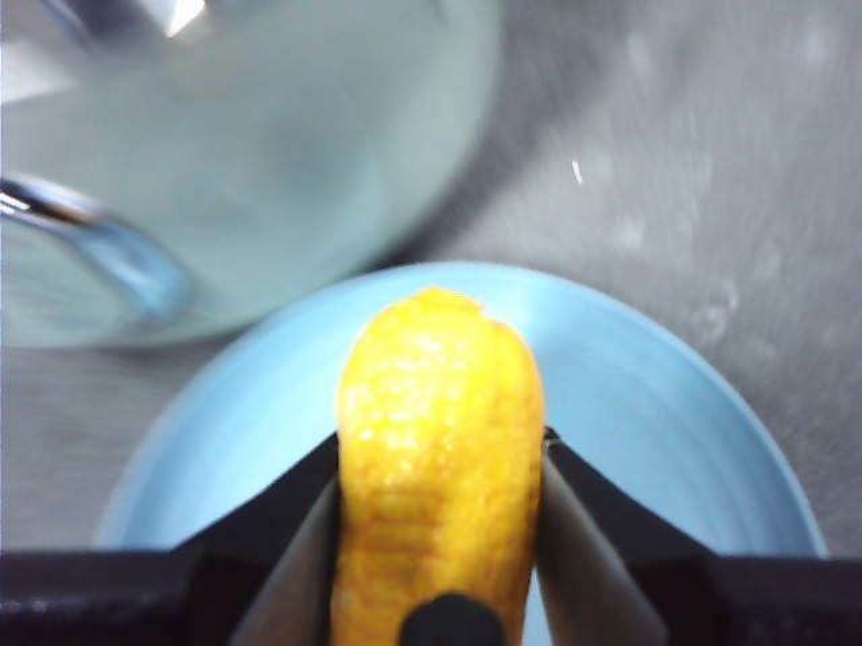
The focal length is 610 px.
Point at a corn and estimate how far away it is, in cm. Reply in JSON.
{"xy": [441, 407], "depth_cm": 9.4}
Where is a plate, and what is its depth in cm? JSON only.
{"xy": [639, 404], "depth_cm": 19.6}
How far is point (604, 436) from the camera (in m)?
0.20
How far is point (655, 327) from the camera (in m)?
0.19
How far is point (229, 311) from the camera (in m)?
0.19
